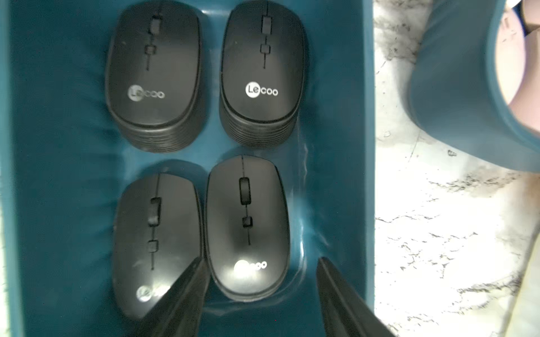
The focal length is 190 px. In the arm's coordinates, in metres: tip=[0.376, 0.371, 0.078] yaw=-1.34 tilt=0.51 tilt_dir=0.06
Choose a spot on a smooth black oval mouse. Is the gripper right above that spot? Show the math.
Smooth black oval mouse: pixel (152, 76)
Spot straight below the gripper: (262, 258)
Offset right in the image ≈ -0.065 m
Offset up in the image ≈ 0.099 m
Image right, in the arm's axes = (cos(yaw), sin(yaw)) = (cos(-1.34), sin(-1.34)) = (0.229, -0.973)
Image up, in the arm's axes = (-sin(yaw), cos(yaw)) = (0.973, 0.229)
Move = offset right × image right + offset up × image up = -0.065 × (0.229, -0.973) + 0.099 × (0.973, 0.229) = (0.081, 0.086) m
Target = tip + move = (0.376, 0.371) + (0.081, 0.086) = (0.457, 0.457) m
Length of the move = √(0.081² + 0.086²) = 0.118 m
Lined up (within 0.02 m)? 0.118 ≥ 0.02, so no
